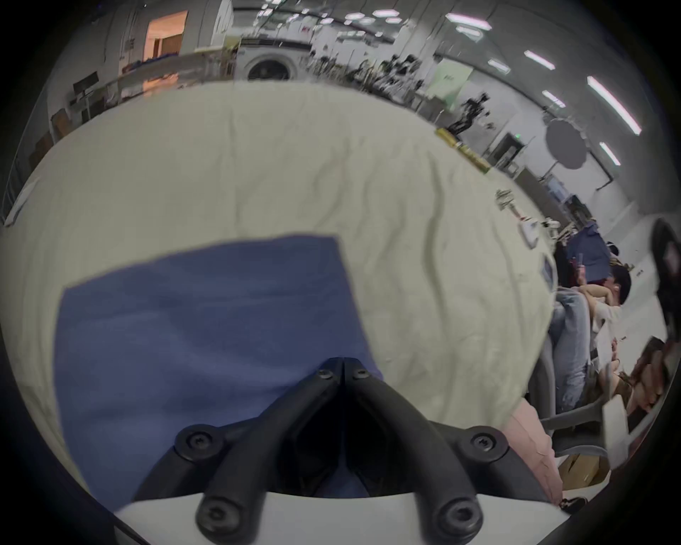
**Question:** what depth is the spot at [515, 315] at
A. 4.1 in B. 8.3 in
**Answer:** B.

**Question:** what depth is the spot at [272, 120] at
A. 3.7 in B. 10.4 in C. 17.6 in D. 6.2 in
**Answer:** B.

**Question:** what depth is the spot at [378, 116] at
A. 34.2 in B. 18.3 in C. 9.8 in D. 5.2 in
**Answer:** B.

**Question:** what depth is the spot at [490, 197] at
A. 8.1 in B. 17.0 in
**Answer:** B.

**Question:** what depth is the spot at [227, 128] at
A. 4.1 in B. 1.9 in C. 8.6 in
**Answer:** C.

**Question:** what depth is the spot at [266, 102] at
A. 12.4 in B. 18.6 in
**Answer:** A.

